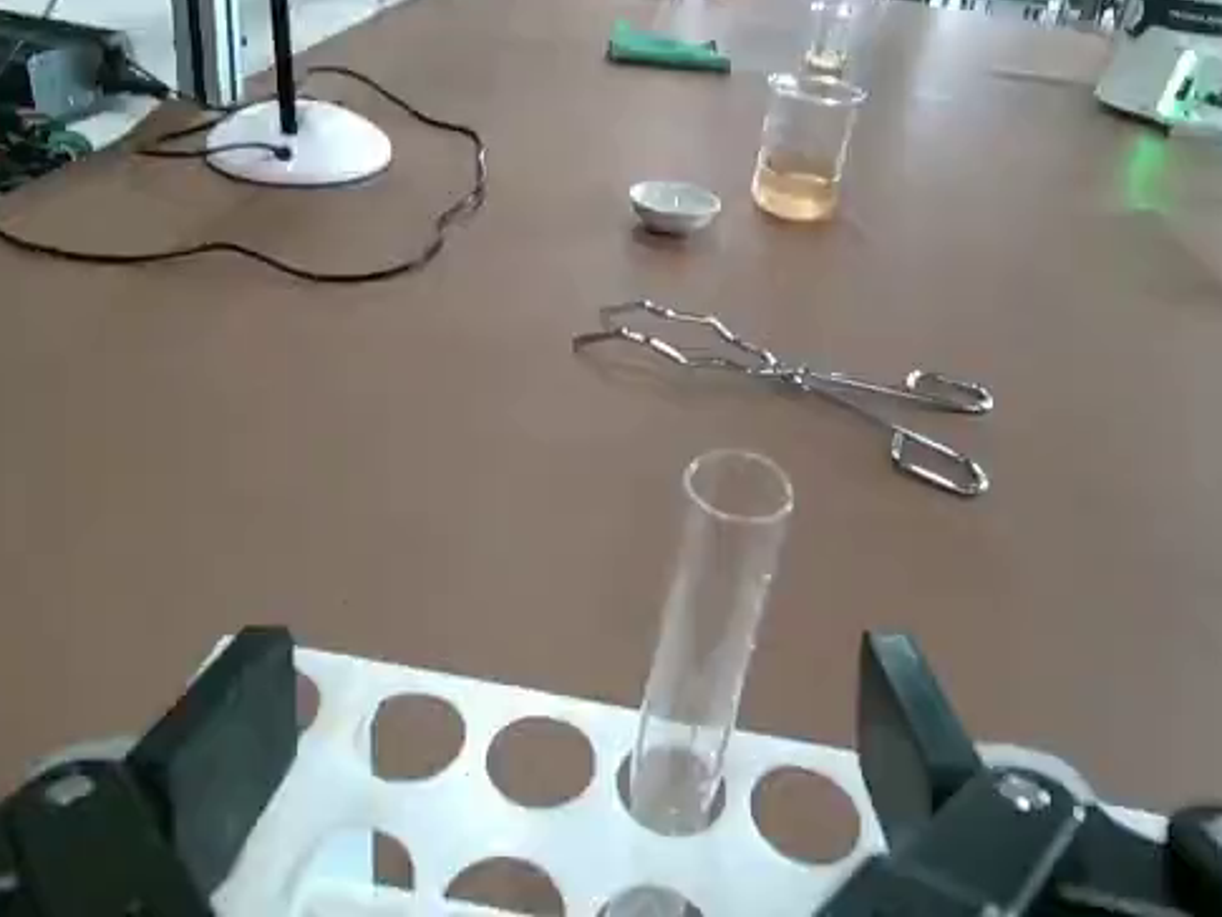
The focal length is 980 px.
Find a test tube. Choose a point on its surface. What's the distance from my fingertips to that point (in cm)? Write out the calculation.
Where the fingertips would meet: pixel (582, 643), depth ≈ 15.6 cm
Test tube: pixel (739, 495), depth ≈ 16.7 cm
Ahead = object depth - fingertip depth = 16.7 - 15.6 = 1.1 cm
Right of the fingertips ≈ 2.6 cm
Down from the fingertips ≈ -2.2 cm
Total distance = √(ahead² + right² + down²) = √(1.1² + 2.6² + (-2.2)²) = 3.6 cm
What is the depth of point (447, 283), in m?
0.60
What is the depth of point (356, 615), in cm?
36.0
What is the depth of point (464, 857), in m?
0.19
